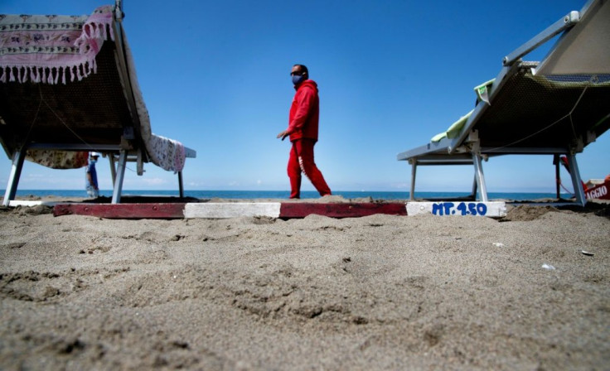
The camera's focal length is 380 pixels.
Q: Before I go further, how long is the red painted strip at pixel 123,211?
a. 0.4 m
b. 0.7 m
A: a.
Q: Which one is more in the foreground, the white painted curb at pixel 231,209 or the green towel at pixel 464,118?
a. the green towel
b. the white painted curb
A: b.
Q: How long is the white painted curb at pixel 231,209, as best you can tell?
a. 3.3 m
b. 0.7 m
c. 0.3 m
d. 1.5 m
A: c.
